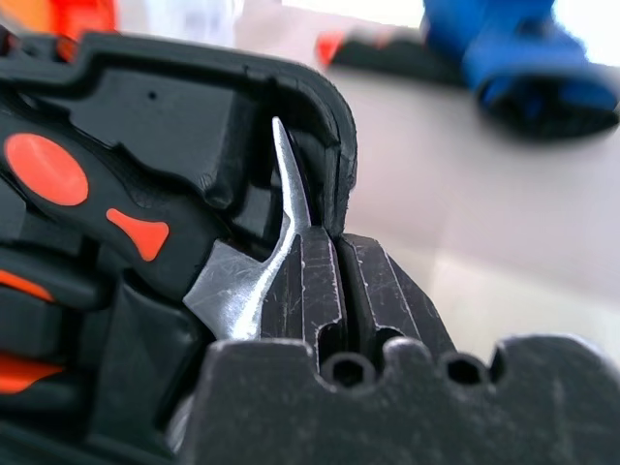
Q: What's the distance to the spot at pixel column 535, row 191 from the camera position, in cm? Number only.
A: 27.1
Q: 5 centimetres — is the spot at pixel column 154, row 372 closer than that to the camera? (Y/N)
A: N.
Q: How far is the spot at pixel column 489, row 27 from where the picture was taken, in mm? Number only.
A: 309
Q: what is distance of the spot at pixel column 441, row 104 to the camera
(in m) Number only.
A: 0.342
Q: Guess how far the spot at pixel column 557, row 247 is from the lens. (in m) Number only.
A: 0.236
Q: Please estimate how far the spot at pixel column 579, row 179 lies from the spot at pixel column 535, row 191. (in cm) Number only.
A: 4.1
